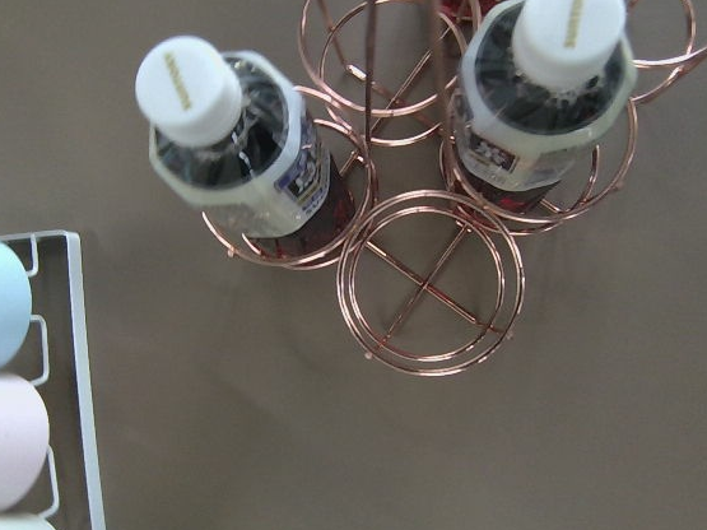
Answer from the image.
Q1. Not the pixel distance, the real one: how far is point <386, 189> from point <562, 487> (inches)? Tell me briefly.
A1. It's about 8.5 inches.

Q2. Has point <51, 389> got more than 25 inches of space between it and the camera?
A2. No

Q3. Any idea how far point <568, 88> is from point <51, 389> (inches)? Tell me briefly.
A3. Estimated: 14.1 inches.

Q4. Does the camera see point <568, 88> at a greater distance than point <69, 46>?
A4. No

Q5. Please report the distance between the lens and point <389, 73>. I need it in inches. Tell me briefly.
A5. Maybe 15.3 inches.

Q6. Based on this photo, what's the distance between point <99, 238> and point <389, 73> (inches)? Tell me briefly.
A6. Approximately 8.7 inches.

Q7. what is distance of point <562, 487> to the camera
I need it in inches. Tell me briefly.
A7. That's 14.4 inches.

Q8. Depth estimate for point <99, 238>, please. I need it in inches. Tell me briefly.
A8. It's 15.5 inches away.

